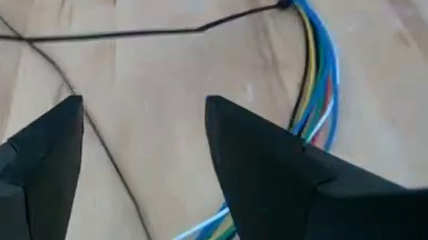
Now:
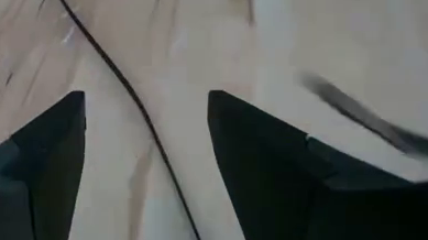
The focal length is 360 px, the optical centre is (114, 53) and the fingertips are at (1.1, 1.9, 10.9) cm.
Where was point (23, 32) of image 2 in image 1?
out of view
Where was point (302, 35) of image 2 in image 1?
[144, 3]
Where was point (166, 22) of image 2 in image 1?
[67, 21]
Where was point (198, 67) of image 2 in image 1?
[86, 39]
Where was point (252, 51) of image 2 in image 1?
[115, 20]
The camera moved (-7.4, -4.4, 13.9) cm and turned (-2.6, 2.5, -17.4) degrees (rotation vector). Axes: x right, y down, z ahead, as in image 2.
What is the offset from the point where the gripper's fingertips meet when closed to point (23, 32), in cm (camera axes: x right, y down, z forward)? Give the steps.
Match in image 1: out of view, so can't triangulate
Depth ~ 19.0 cm
Right of the camera = (x - centre x) * depth / focal length = (23 - 114) * 19.0 / 360 = -4.8 cm
Down from the camera = (y - centre y) * depth / focal length = (32 - 53) * 19.0 / 360 = -1.1 cm
From the fingertips = (right, down, depth) - fingertips = (-4.8, -1.1, 19.0) - (1.1, 1.9, 10.9) = (-5.9, -3.0, 8.1) cm
If I closed now, would that point be between the fingertips? no
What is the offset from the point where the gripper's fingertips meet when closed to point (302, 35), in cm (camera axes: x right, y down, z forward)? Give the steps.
Match in image 1: (144, 3)
Lens distortion: small
Corrected for the turn = (144, 3) rotated by (2.6, -2.5, 17.4) degrees = (145, -4)
Disparity in x = 145 - 302 = -157 px
Pixels from centre = 145 - 114 = 31 px
Depth = (focal length * move right - pixels from centre * move ahead) / disparity = (360 * (-7.4) - 31 * 13.9) / (-157) = (-2664 - 430.9) / (-157) = -3094.9 / (-157) = 19.7 cm
Right of the camera = (x - centre x) * depth / focal length = (302 - 114) * 19.7 / 360 = 10.3 cm
Down from the camera = (y - centre y) * depth / focal length = (35 - 53) * 19.7 / 360 = -1.0 cm
From the fingertips = (right, down, depth) - fingertips = (10.3, -1.0, 19.7) - (1.1, 1.9, 10.9) = (9.2, -2.9, 8.8) cm
If I closed now, would that point be between the fingertips? no
